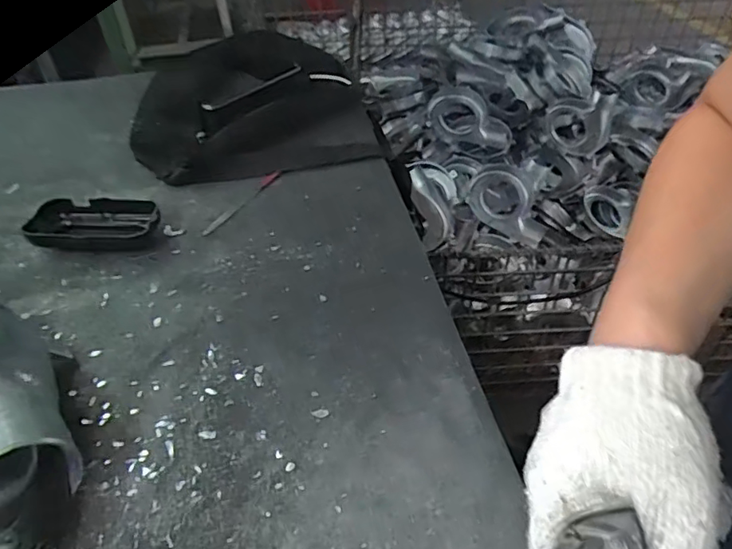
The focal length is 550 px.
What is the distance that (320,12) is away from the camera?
228.0 centimetres

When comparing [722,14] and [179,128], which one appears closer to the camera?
[179,128]

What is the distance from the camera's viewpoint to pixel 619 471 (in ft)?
0.833

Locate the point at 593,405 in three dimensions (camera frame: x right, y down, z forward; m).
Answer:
(0.114, 0.066, 0.275)

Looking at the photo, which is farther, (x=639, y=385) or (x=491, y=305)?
(x=491, y=305)

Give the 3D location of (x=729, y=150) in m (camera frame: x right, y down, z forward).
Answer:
(0.239, -0.081, 0.359)

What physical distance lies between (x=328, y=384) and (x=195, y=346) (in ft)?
0.342

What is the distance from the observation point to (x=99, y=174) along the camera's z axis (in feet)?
1.803

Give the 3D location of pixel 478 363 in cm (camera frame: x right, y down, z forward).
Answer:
(21.6, 17.1, 105.5)

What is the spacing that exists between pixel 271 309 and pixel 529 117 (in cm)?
106.2

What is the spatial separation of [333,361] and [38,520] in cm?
19.6

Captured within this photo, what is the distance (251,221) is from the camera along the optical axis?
0.497 m

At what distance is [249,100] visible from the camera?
58.0 cm

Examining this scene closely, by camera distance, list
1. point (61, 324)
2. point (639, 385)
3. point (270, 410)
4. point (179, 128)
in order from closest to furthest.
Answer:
point (639, 385), point (270, 410), point (61, 324), point (179, 128)

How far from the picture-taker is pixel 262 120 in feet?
1.895

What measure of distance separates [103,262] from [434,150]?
90.3 centimetres

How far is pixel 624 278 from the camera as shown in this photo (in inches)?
13.19

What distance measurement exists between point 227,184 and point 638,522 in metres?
0.440

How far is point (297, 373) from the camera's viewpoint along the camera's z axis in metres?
0.382

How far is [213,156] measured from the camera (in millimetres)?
538

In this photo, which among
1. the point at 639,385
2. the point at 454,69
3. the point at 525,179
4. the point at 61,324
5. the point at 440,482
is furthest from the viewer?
the point at 454,69

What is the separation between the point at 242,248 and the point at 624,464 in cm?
33.9

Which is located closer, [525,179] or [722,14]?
[525,179]
